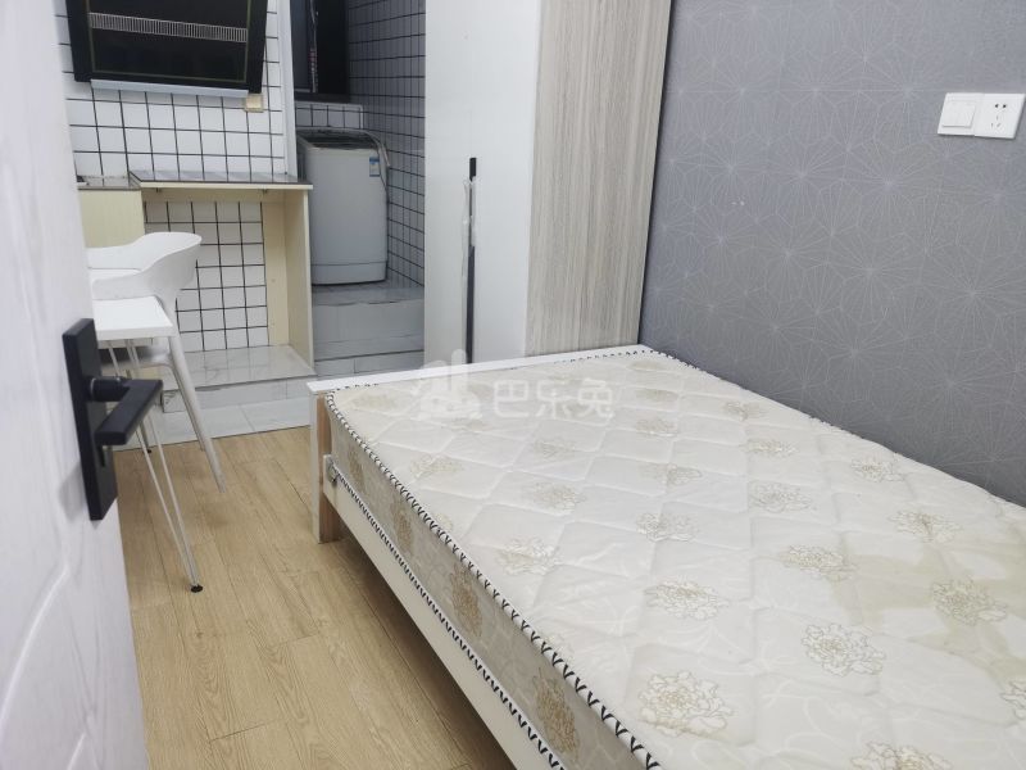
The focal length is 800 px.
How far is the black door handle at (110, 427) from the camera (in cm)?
75.3
